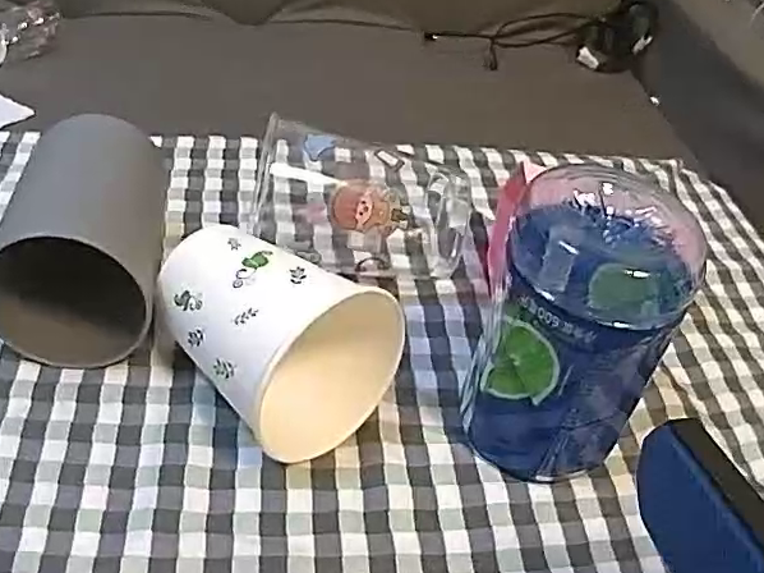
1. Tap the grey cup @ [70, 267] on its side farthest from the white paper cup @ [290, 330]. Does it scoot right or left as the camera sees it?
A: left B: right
B
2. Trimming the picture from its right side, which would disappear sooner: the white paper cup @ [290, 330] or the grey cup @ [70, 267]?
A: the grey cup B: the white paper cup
B
